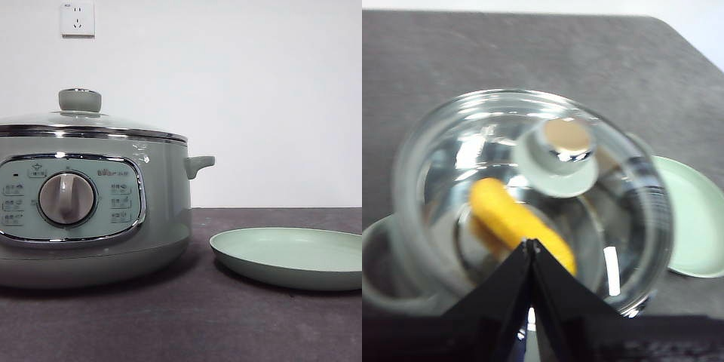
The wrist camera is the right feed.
(1) Tell me the sideways offset of the corn at pixel (510, 222) relative to the end effector. No need to be exact. Reply in plain English.
Solution: The arm's lateral step to align the jaws with the corn at pixel (510, 222) is 0.02 m to the left.
(2) How much more forward travel do the fingers need to be level with the corn at pixel (510, 222)? No need to be exact. Reply in plain English.
Solution: The forward offset of the corn at pixel (510, 222) from the gripper's fingertips along the approach axis is 0.16 m.
